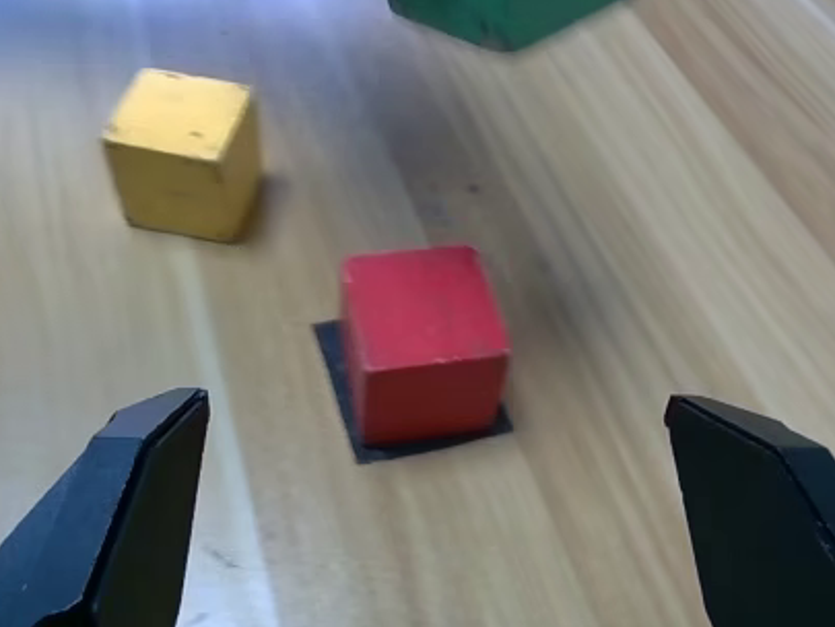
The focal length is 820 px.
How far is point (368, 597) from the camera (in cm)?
20.8
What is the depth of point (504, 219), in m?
0.29
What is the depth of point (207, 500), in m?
0.22
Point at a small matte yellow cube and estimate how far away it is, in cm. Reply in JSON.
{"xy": [182, 133], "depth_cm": 24.9}
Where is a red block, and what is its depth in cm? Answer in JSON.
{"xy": [419, 318], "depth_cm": 21.3}
